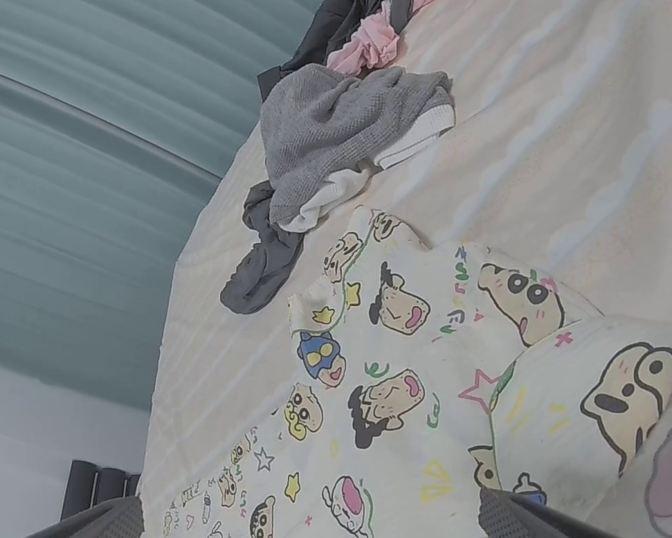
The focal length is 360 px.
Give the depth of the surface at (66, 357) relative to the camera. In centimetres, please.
172 cm.
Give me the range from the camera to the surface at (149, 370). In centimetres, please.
196 cm.
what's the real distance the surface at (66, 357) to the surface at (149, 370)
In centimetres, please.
52 cm.
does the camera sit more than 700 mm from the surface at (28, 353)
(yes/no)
Yes.
